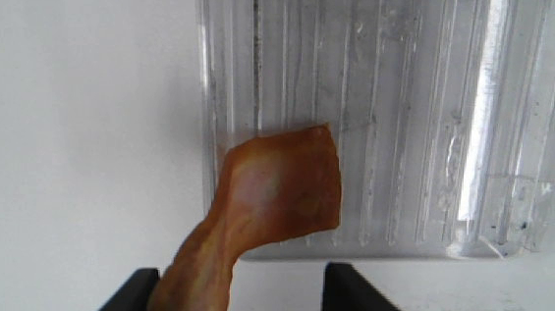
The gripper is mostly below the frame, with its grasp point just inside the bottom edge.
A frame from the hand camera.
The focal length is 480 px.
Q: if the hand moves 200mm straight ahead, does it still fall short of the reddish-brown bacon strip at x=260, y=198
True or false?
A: false
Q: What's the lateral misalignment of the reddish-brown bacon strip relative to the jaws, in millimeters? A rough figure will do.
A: 9 right
